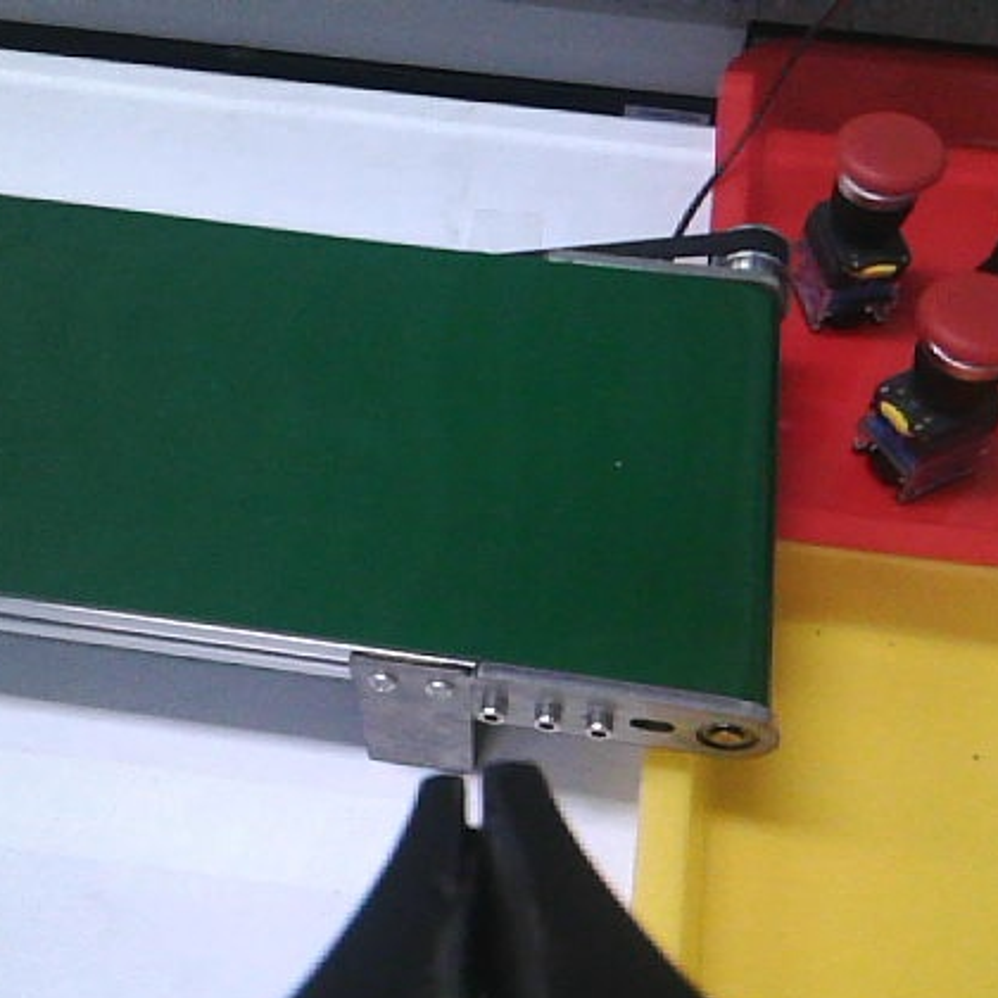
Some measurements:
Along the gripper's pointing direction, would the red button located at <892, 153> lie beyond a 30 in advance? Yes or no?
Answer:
No.
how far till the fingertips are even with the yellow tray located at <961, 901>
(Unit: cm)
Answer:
Looks like 18.4 cm.
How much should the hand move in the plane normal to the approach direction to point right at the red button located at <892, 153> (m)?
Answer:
Move the gripper 0.137 m right and 0.054 m up.
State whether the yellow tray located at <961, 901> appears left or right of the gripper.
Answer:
Right, judging by the image.
